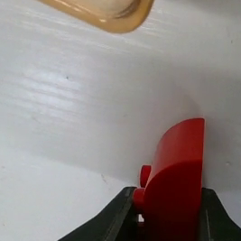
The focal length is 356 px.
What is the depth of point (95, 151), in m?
0.152
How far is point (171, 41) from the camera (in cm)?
12.6
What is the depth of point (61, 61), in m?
0.133
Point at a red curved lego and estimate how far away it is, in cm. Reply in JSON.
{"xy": [173, 201], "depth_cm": 12.3}
